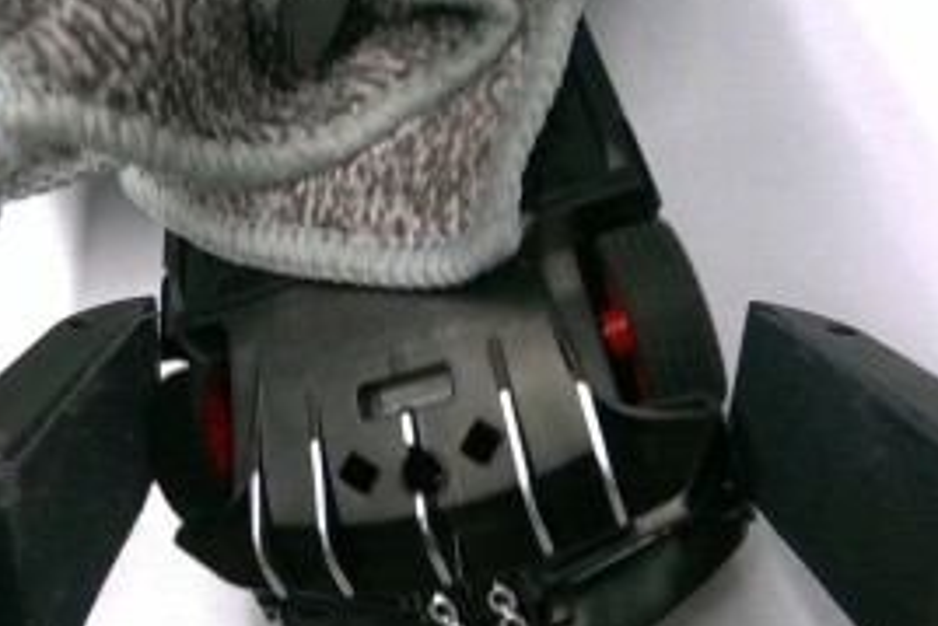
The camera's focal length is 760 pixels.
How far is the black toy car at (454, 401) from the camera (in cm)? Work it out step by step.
True size ≈ 5.8 cm
Opposite edges: (184, 519), (702, 295)
Size in the image = √((702 - 184)² + (519 - 295)²) = 564 px
Depth = focal length · true size / size in the image = 760 · 5.8 / 564 = 7.8 cm
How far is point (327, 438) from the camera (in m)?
0.088
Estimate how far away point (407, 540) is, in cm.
8.3
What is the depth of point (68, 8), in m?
0.084
